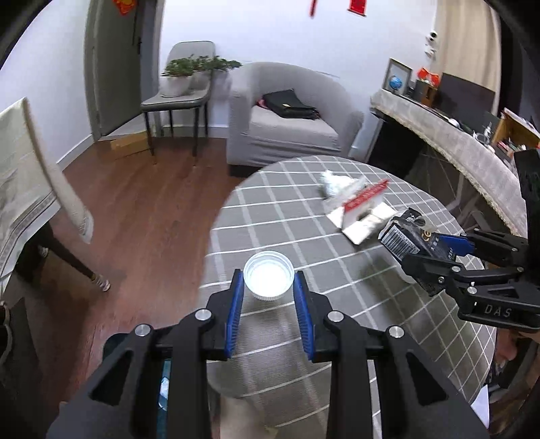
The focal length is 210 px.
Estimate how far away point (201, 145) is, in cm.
145.5
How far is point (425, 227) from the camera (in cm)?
14.0
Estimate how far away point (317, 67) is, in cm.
117.9
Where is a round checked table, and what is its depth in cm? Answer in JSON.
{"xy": [338, 304], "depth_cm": 17.3}
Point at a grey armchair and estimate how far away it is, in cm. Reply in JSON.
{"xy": [287, 125], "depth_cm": 96.2}
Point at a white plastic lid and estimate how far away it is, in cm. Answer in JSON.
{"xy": [268, 279], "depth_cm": 12.1}
